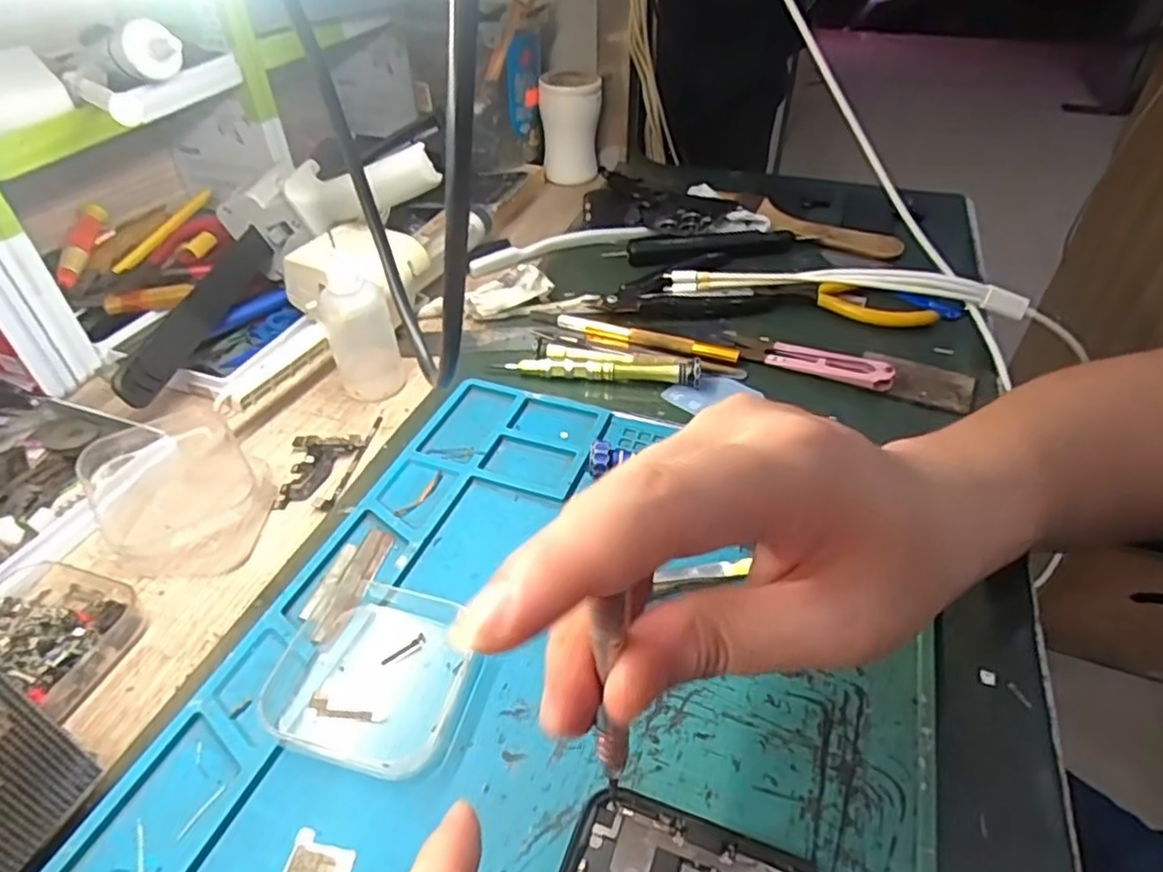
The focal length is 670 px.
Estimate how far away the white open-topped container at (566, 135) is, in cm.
59.5
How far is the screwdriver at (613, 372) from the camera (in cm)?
38.2
